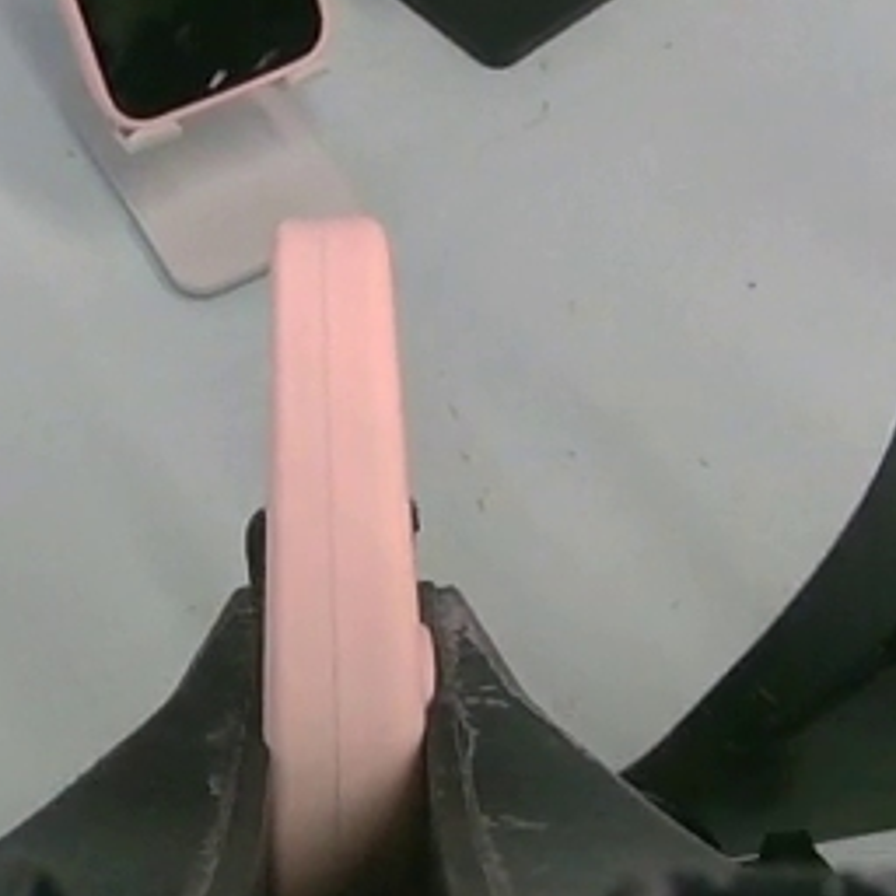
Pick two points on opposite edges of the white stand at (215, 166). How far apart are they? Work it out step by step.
Physical size ≈ 6.8 cm
Edges: (129, 216), (302, 116)
Apparent size = √((302 - 129)² + (216 - 116)²) = 200 px
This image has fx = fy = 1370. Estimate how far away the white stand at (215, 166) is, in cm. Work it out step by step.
Distance from the camera = focal length · physical size / apparent size = 1370 · 6.8 / 200 = 46.6 cm
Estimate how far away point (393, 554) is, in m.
0.112
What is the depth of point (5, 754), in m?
0.357
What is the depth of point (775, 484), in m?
0.403
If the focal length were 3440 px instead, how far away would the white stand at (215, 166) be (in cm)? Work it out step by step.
Distance from the camera = focal length · physical size / apparent size = 3440 · 6.8 / 200 = 117.0 cm
